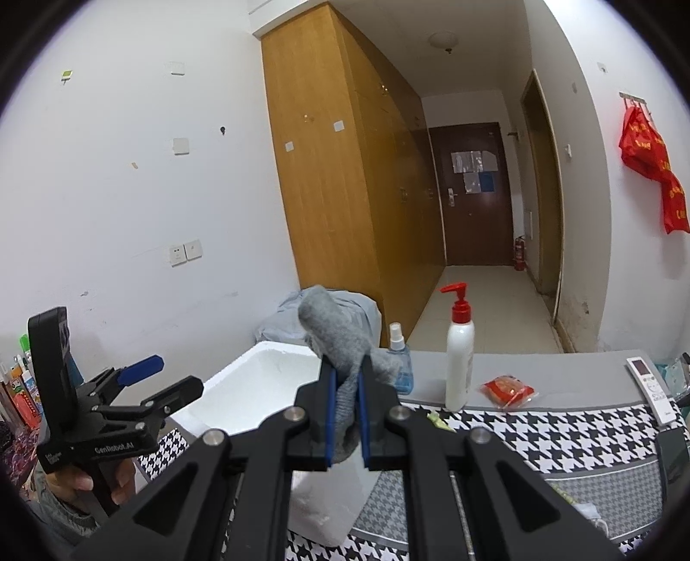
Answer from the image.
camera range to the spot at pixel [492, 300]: 2.36 m
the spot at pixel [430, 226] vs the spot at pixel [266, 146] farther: the spot at pixel [430, 226]
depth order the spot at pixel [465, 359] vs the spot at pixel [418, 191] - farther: the spot at pixel [418, 191]
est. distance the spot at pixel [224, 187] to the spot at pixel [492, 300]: 2.48 m
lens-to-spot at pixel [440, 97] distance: 2.81 m
